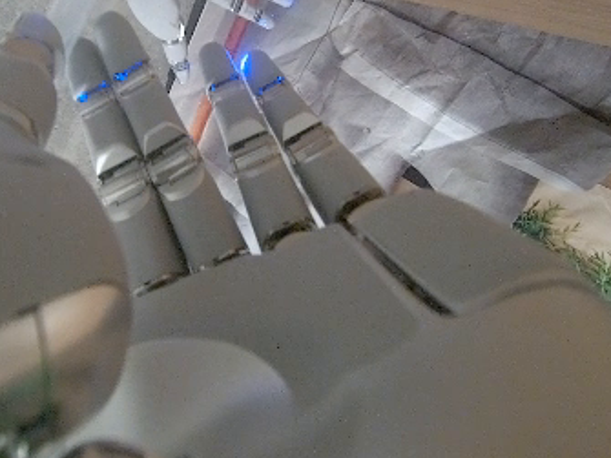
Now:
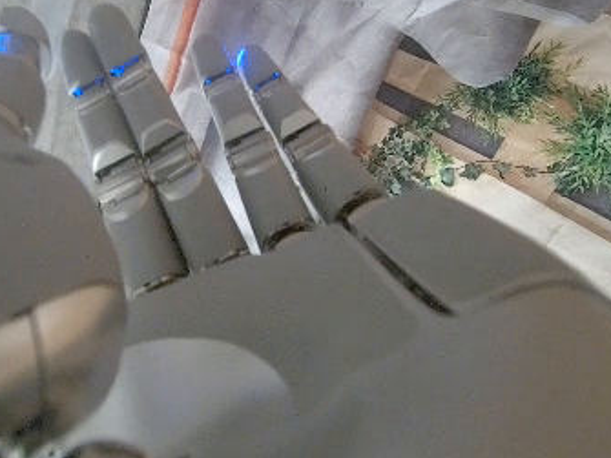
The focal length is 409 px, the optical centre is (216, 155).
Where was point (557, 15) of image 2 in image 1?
[555, 177]
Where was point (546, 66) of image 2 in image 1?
[544, 225]
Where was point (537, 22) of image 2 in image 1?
[535, 180]
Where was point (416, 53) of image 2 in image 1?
[420, 184]
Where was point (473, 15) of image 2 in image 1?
[475, 160]
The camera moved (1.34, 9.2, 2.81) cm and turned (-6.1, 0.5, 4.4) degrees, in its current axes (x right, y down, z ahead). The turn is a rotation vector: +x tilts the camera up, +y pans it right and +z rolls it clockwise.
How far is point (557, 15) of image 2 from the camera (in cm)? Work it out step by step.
In image 1: (555, 177)
Lens distortion: small, but non-square pixels can throw off triangulation
Estimated depth ≈ 48.9 cm
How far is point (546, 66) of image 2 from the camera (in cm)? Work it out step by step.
In image 1: (544, 225)
Lens distortion: small, but non-square pixels can throw off triangulation
Estimated depth ≈ 49.4 cm
